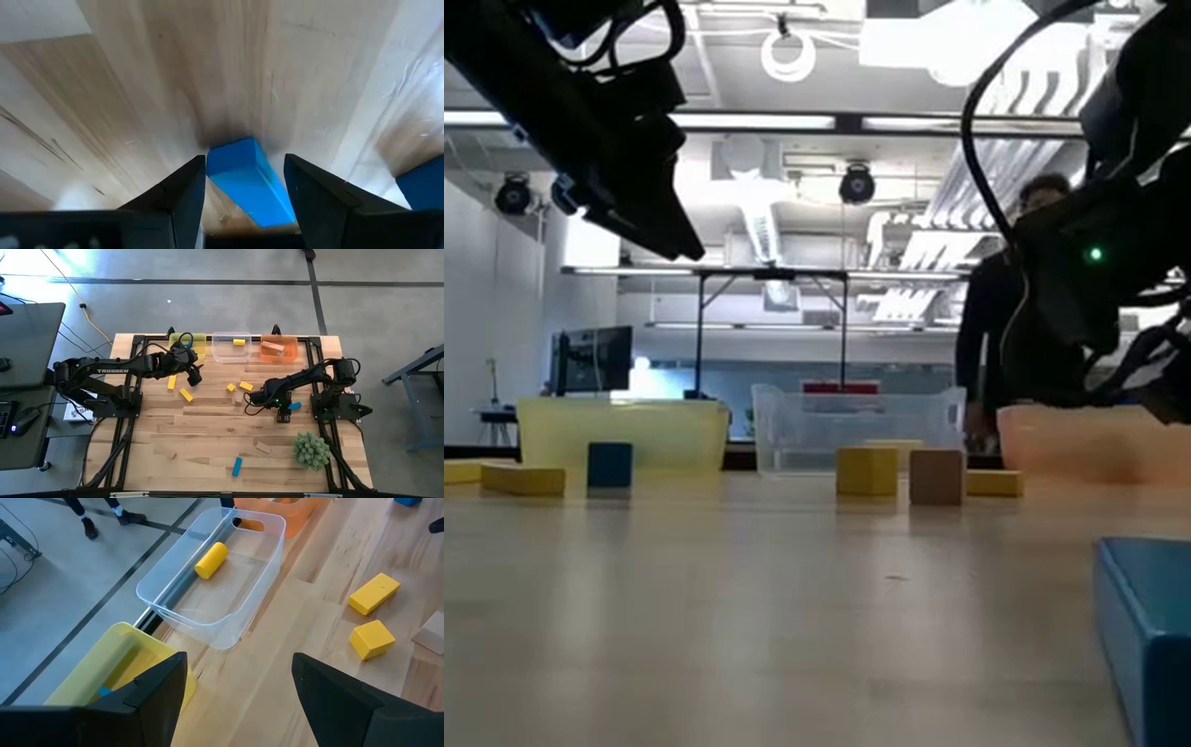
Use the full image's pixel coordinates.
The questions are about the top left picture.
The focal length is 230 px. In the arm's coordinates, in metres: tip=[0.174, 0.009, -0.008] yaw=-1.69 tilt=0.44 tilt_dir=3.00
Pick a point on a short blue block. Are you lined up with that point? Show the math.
Short blue block: pixel (242, 175)
Going straight down, the gripper lands at: (248, 163)
Error right in the picture ≈ -0.004 m
Error up in the picture ≈ 0.005 m (as if seen from straight overhead; perspective puts the point's pixel below the landing spot)
Picture right, in the arm's axes = (cos(yaw), sin(yaw)) = (cos(-1.69), sin(-1.69)) = (-0.119, -0.993)
Picture up, in the arm's axes = (-sin(yaw), cos(yaw)) = (0.993, -0.119)
Move = error right · picture right + error up · picture up = -0.004 · (-0.119, -0.993) + 0.005 · (0.993, -0.119) = (0.005, 0.003) m
Goal = tip + move = (0.174, 0.009) + (0.005, 0.003) = (0.179, 0.012) m
Distance to move = √(0.005² + 0.003²) = 0.006 m
Lined up (within 0.02 m)? 0.006 < 0.02, so yes
